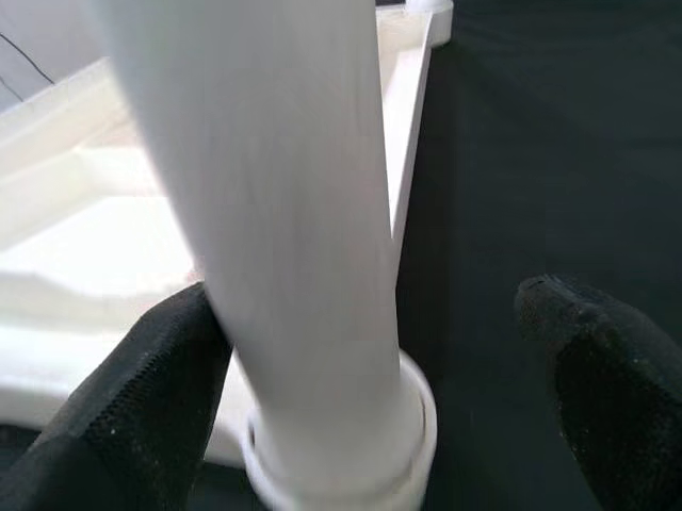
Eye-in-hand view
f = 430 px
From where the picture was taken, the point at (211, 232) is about 68 mm away.
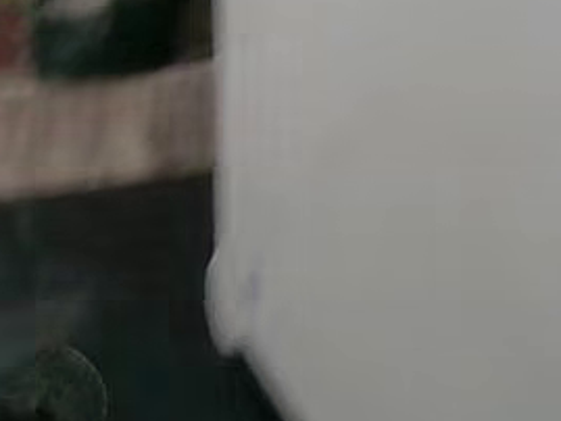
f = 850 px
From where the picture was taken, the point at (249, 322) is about 452 mm away.
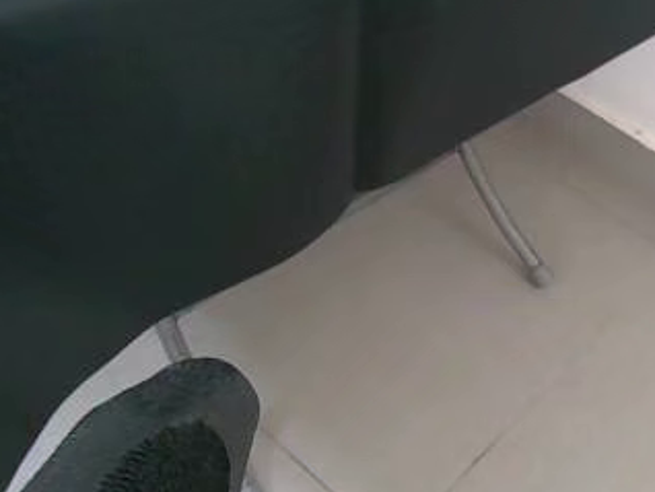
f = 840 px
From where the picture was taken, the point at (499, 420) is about 969 mm away.
